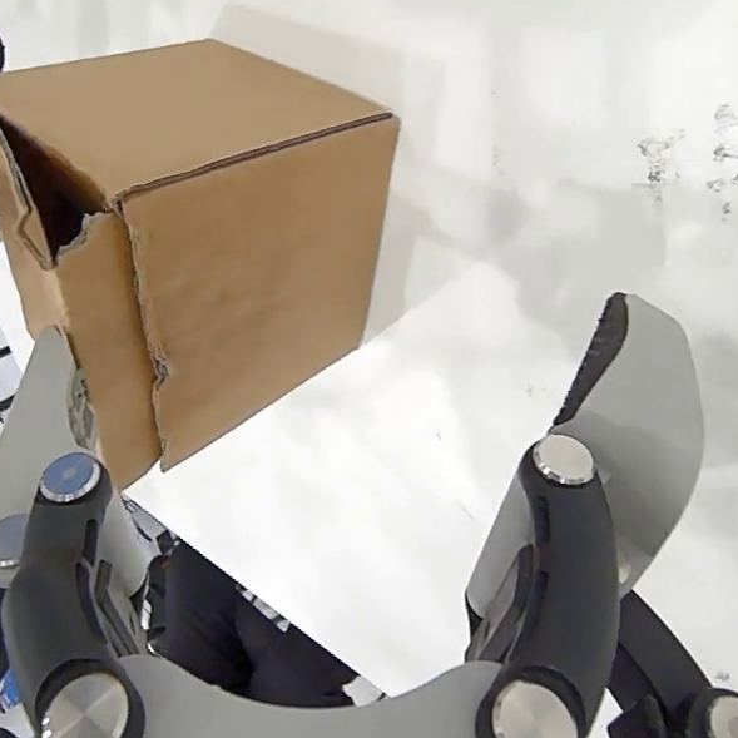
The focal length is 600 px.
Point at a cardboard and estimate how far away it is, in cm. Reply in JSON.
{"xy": [189, 206], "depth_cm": 12.0}
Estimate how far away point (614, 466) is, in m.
0.082
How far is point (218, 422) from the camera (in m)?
0.169
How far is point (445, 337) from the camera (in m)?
0.179
